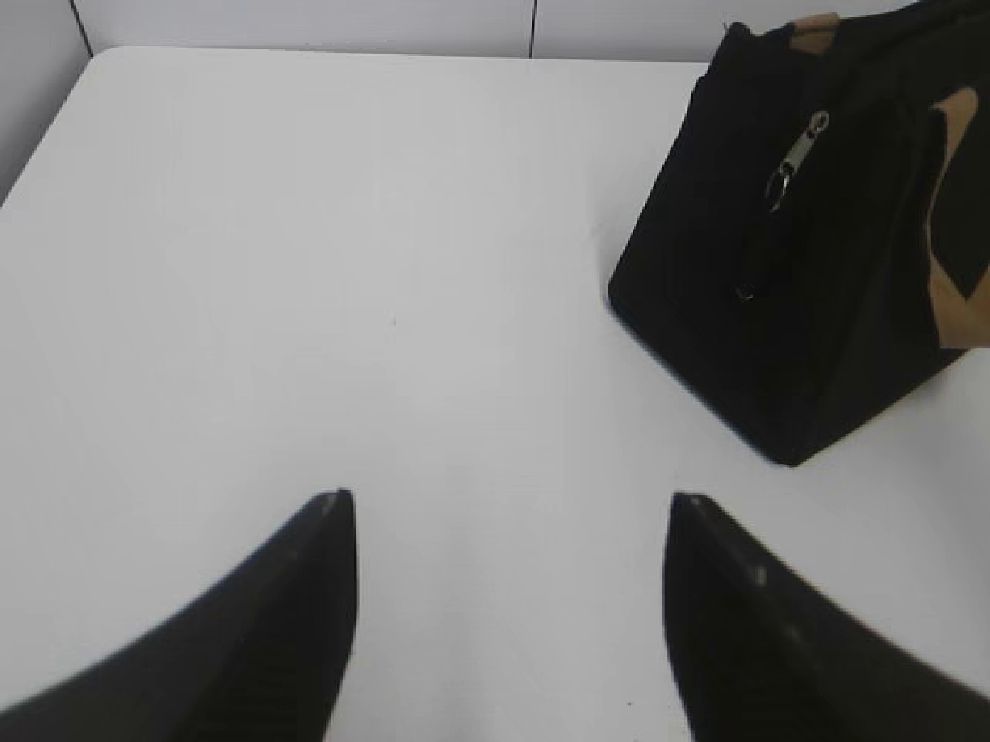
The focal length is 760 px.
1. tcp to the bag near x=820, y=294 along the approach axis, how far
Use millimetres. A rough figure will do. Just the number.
229
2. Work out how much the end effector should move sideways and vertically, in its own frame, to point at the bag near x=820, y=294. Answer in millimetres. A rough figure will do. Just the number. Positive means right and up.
(140, -24)
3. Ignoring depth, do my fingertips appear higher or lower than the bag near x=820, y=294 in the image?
lower
